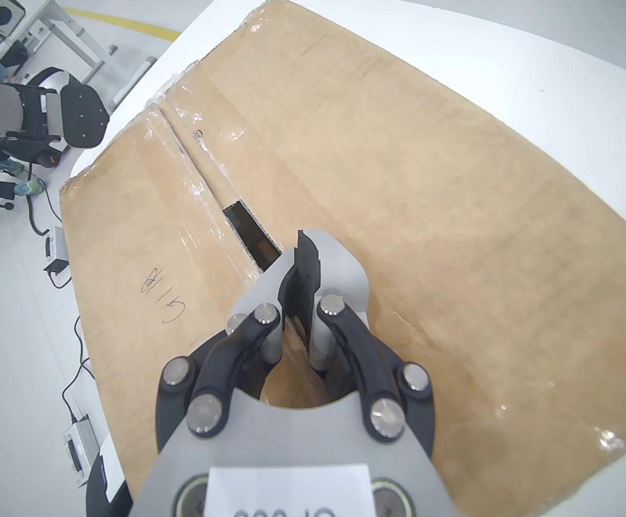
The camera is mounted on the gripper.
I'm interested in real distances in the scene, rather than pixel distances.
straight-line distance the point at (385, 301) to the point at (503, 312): 4.9 cm
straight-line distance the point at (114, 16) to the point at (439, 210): 345.4 cm
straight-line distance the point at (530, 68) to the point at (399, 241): 33.7 cm
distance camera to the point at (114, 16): 188.2 cm
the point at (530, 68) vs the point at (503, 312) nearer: the point at (503, 312)
